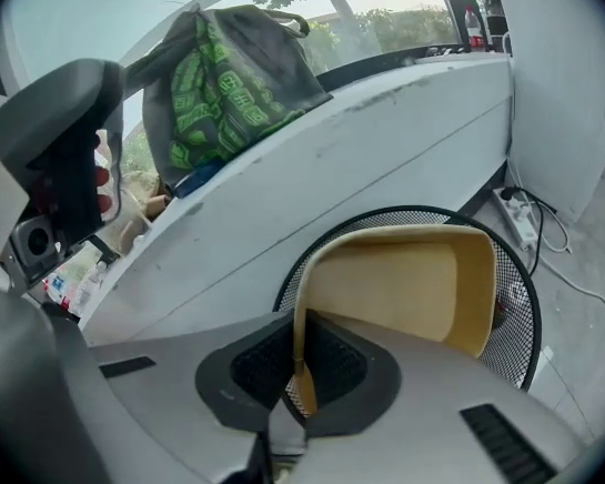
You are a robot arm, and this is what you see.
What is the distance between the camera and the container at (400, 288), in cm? Around 12.3 cm.
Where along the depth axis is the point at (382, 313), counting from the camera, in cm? Around 12.3 cm.
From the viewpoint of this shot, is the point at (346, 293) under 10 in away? Yep.
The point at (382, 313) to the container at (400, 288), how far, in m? Around 0.025 m.
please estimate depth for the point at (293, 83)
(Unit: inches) Around 8.3 in.
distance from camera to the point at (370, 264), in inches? Around 4.7 in.
